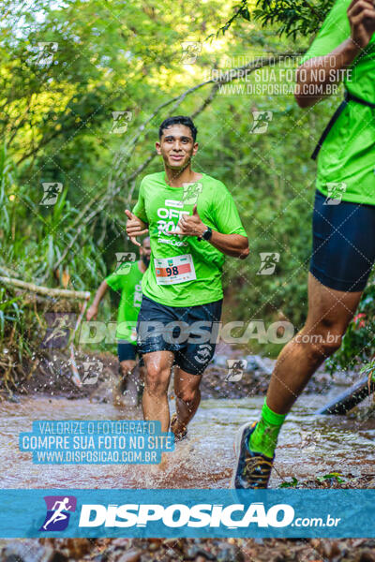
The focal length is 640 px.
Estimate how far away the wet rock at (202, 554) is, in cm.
227.3
